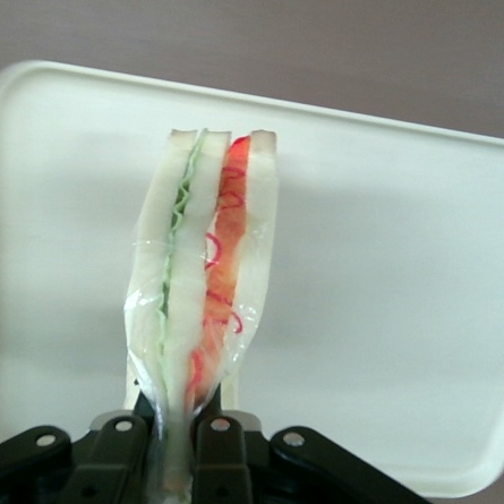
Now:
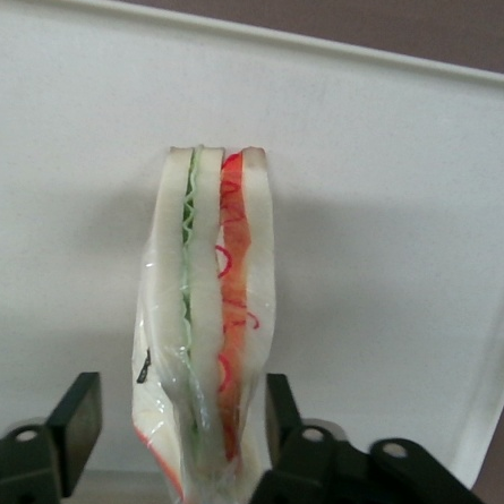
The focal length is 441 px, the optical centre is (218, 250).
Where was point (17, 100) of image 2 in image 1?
[157, 164]
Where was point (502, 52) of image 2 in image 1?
out of view
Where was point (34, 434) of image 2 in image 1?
on the gripper
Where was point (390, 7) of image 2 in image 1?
[450, 92]
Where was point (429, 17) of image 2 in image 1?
[481, 100]
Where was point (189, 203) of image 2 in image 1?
moved
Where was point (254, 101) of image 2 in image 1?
[339, 165]
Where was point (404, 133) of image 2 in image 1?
[457, 189]
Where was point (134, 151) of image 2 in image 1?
hidden
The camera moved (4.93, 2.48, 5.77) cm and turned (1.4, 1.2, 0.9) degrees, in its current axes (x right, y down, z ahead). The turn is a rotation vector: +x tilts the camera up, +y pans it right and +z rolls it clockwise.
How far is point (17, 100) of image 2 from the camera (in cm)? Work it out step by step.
Match in image 1: (157, 164)
Lens distortion: small
With the camera's turn undone = (157, 164) rotated by (-1.4, -1.2, -0.9) degrees = (147, 176)
Parallax in x = 147 - 17 = 130 px
Pixels from centre = 147 - 218 = -71 px
Depth = (focal length * move right - pixels from centre * move ahead) / parallax = (441 * 4.93 - (-71) * 5.77) / 130 = (2174.13 - (-409.67)) / 130 = 2583.8 / 130 = 19.9 cm
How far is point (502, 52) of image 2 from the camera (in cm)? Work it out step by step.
Match in image 1: out of view, so can't triangulate
Depth ~ 21.4 cm
